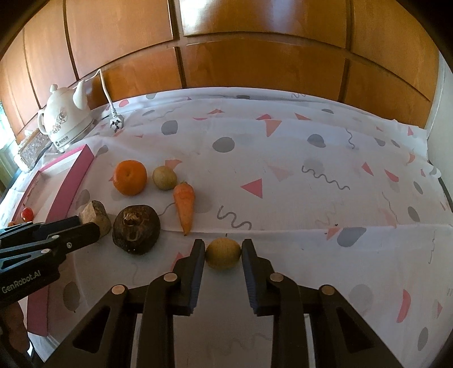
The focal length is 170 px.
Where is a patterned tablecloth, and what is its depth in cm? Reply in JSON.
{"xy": [283, 158], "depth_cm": 21.0}
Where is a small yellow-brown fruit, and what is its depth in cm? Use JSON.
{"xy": [223, 253], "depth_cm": 11.4}
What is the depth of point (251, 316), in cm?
10.2
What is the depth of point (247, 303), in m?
0.109
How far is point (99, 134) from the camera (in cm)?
30.9
